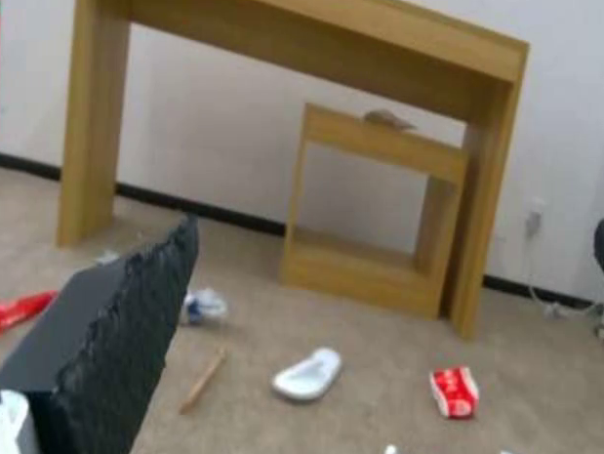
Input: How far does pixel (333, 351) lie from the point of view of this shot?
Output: 1.26 m.
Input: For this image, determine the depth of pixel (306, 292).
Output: 1.66 m.
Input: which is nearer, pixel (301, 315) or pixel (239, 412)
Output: Pixel (239, 412).
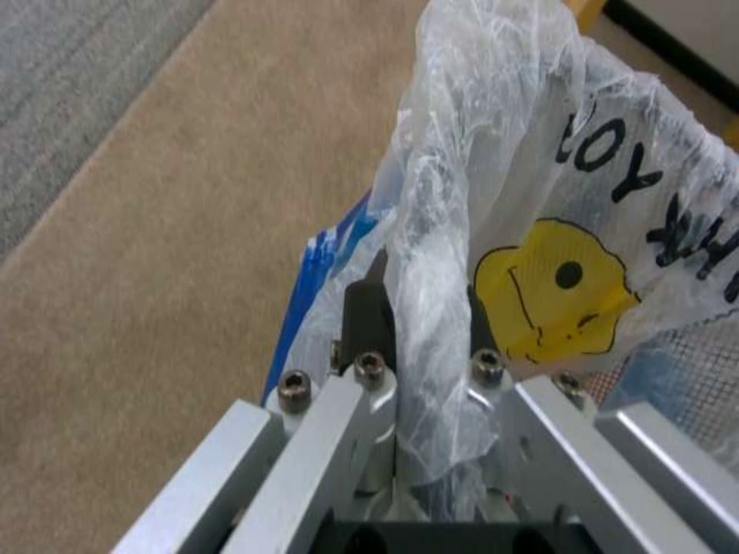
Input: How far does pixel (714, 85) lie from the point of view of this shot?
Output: 1.12 m.
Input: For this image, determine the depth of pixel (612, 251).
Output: 0.20 m.
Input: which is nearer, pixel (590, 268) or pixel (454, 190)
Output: Pixel (454, 190).
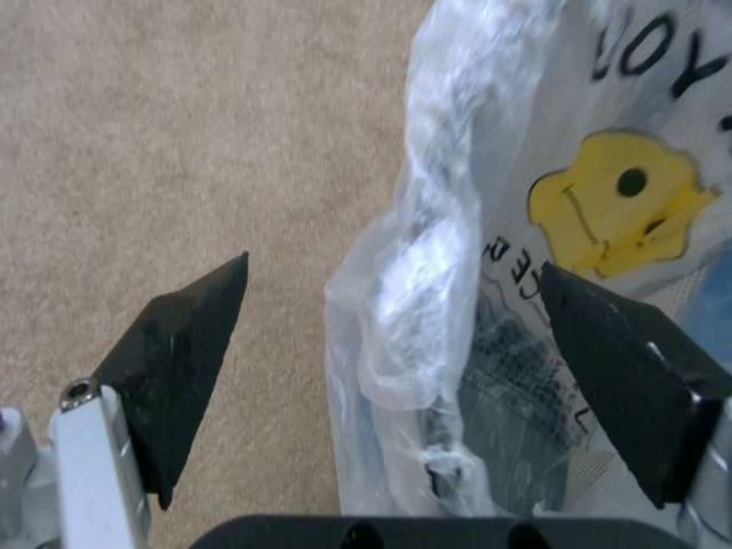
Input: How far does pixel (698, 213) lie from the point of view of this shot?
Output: 0.20 m.
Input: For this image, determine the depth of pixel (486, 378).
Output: 0.33 m.
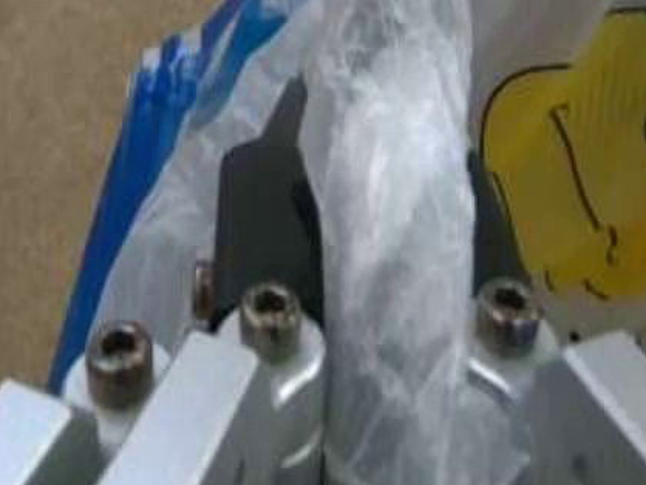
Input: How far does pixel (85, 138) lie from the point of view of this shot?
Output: 0.56 m.
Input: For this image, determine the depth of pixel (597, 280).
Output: 0.25 m.
